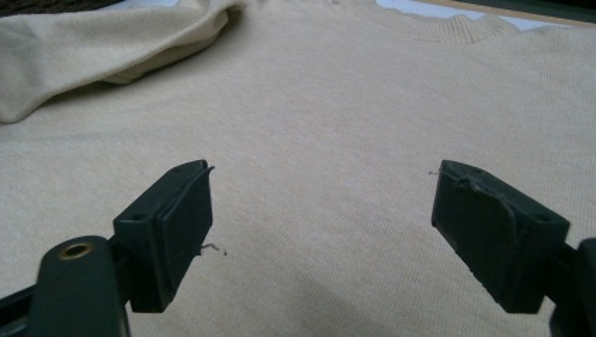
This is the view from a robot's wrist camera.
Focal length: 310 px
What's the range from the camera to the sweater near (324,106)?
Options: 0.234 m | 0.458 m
0.234 m
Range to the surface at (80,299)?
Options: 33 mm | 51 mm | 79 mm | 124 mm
51 mm
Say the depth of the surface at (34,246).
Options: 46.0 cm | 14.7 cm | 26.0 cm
14.7 cm
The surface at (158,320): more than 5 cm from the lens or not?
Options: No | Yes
Yes
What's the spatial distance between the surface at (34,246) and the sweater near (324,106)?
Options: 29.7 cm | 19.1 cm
19.1 cm
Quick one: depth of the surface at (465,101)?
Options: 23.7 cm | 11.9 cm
23.7 cm
